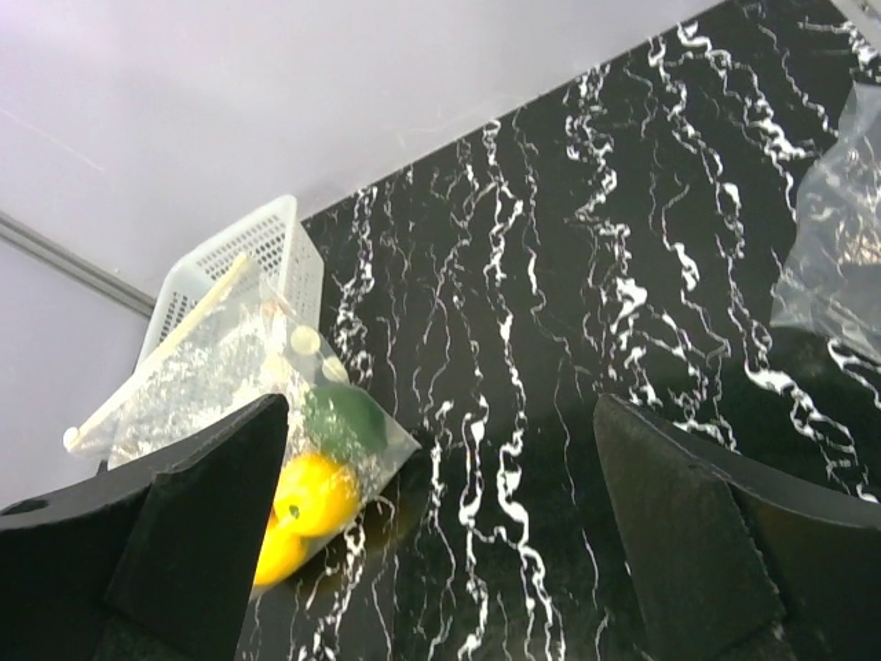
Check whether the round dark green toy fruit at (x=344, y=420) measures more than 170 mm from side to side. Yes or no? no
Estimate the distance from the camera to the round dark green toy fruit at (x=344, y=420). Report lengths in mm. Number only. 489
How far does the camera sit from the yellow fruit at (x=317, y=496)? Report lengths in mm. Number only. 482
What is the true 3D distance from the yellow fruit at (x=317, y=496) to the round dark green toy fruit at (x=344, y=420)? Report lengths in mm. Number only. 71
